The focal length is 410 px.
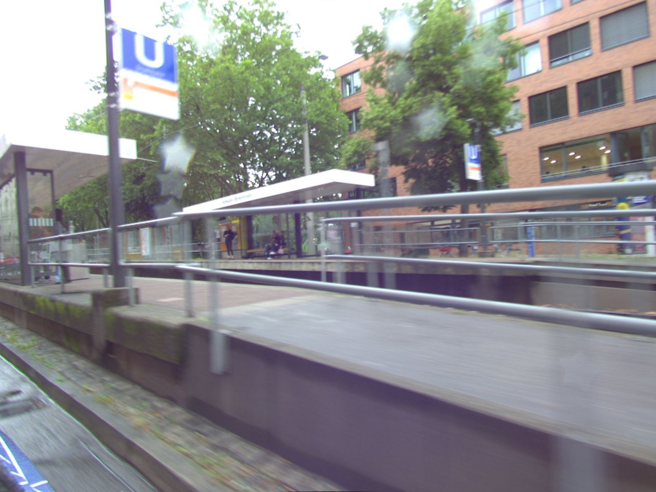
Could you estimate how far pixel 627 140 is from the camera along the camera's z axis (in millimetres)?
25182

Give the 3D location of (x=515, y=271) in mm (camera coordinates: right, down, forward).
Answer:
(4502, 598, 9754)

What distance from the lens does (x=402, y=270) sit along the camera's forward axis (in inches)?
470

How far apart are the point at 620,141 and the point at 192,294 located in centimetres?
2913

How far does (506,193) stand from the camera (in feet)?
88.3

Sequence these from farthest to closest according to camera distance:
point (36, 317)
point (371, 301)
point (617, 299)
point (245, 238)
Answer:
point (245, 238), point (371, 301), point (617, 299), point (36, 317)

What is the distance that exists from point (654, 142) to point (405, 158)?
62.1 feet

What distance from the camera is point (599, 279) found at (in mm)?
9043

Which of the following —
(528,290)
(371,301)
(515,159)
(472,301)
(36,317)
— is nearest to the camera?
(36,317)

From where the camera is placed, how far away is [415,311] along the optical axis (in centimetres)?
921

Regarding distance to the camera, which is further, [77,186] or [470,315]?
[77,186]

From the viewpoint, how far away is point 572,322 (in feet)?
23.2

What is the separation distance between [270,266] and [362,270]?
4629mm

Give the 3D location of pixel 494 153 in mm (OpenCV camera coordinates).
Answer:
(7413, -3975, 18115)

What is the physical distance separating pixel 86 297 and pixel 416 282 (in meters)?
9.31

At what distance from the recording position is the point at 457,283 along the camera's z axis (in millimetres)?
11555

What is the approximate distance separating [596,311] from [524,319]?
5.79ft

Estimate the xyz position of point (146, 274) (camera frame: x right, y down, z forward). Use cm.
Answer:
(-1149, 175, 2600)

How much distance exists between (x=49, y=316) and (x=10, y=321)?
3.29 m

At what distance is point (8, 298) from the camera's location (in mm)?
8053

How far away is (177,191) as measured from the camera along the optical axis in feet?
103

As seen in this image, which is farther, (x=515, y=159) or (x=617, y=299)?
(x=515, y=159)

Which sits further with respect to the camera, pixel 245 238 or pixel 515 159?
pixel 515 159
